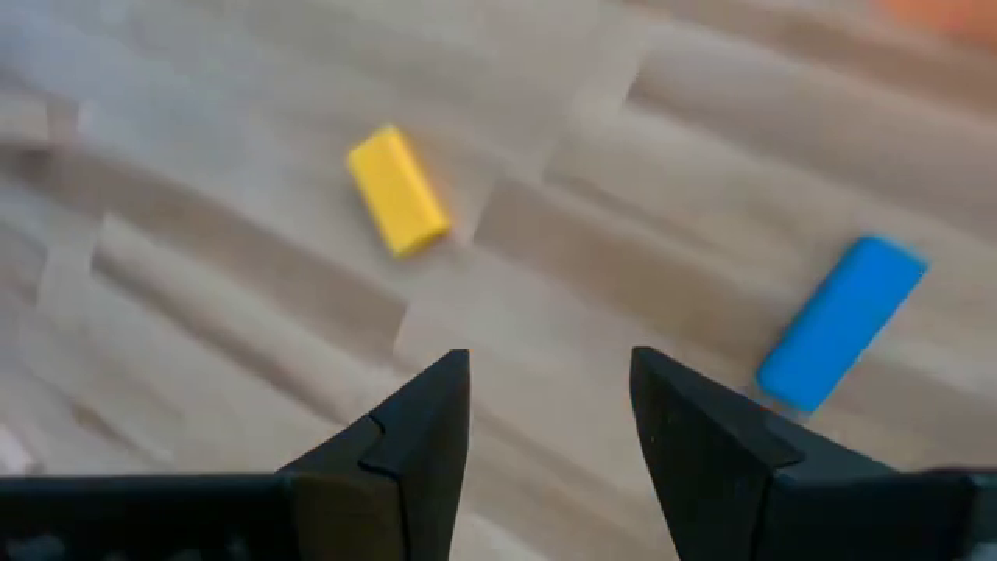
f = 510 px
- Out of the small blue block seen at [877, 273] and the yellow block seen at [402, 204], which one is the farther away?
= yellow block
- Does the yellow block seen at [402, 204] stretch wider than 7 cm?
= no
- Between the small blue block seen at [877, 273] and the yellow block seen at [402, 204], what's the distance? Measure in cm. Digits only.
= 21.4
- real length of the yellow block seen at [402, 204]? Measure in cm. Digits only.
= 6.4
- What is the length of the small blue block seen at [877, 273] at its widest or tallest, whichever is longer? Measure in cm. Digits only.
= 7.8
